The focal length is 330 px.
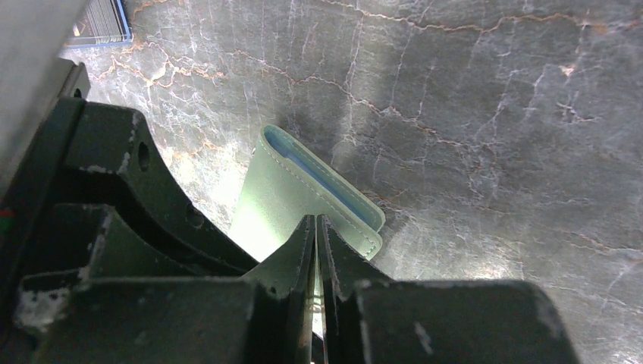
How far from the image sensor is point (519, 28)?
0.299 feet

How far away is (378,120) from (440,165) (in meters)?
0.030

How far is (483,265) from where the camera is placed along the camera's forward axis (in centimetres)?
12.5

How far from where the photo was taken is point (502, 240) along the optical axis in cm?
11.7

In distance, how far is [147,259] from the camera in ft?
0.259

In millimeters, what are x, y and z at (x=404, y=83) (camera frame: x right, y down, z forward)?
(30, -36, 117)

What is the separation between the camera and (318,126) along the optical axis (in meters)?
0.149

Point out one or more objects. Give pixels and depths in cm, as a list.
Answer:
- card holder [292, 189]: 15.8 cm

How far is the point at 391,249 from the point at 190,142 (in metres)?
0.154

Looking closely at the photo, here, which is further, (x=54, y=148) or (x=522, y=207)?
(x=522, y=207)

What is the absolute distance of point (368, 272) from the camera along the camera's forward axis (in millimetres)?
83

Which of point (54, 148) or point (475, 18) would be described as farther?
point (475, 18)

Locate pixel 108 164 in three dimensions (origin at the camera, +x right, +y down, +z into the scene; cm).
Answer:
(-4.5, -0.4, 6.9)

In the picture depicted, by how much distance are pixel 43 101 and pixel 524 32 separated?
0.123m

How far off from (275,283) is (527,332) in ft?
0.175

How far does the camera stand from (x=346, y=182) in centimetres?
15.0

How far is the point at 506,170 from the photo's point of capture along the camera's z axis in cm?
10.7

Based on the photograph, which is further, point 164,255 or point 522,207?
point 522,207
